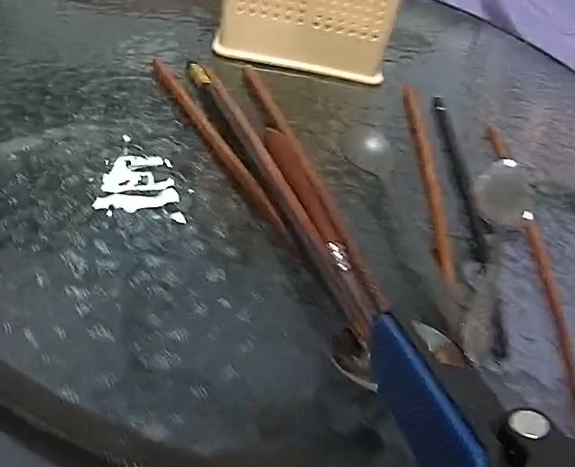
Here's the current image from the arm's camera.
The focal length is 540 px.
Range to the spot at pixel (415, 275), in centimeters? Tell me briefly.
Somewhere near 23.6 cm.

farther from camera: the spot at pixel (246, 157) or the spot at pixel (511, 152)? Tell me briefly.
The spot at pixel (511, 152) is more distant.

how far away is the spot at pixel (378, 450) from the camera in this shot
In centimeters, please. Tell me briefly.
Looks like 17.0 cm.

